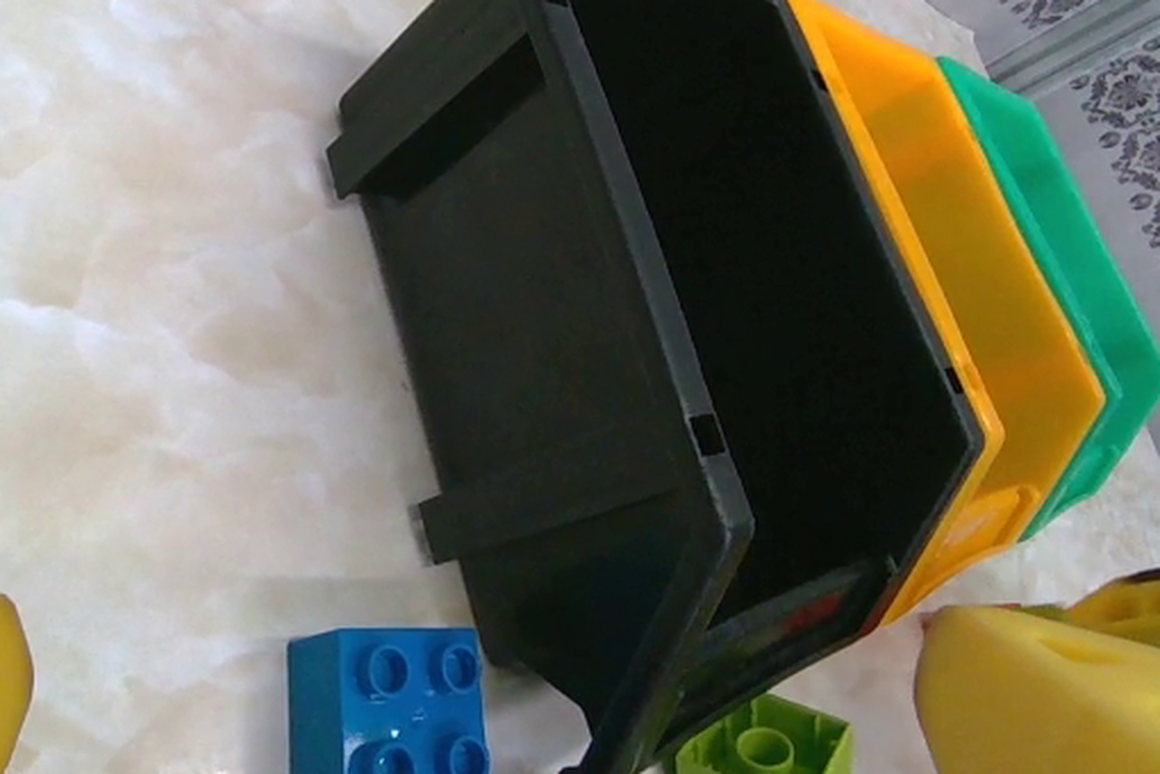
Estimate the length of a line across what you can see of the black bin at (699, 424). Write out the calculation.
True span ≈ 13.1 cm
Edge pixels: (413, 384), (866, 180)
Apparent span = √((866 − 413)² + (384 − 180)²) = 497 px
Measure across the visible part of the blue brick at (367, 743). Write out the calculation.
True span ≈ 3.5 cm
Edge pixels: (289, 745), (482, 742)
Apparent span = √((482 − 289)² + (745 − 742)²) = 193 px
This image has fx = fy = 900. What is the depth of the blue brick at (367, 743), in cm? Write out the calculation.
Distance from the camera = focal length × true span ÷ apparent span = 900 × 3.5 ÷ 193 = 16.3 cm
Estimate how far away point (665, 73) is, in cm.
26.5
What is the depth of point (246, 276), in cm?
19.9
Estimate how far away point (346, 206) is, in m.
0.227
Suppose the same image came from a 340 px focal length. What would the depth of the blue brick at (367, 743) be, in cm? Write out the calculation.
Distance from the camera = focal length × true span ÷ apparent span = 340 × 3.5 ÷ 193 = 6.2 cm
